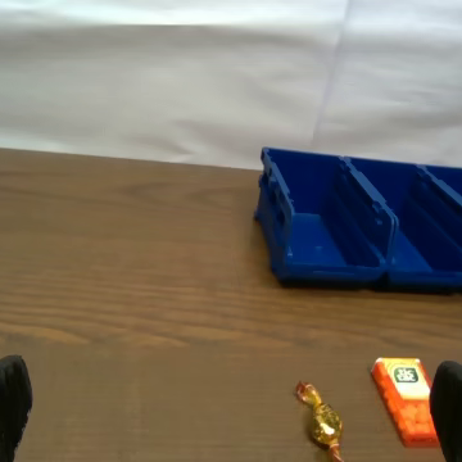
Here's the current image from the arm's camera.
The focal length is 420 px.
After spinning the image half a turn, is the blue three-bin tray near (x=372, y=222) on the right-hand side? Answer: no
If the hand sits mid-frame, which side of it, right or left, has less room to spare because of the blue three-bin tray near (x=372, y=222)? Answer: right
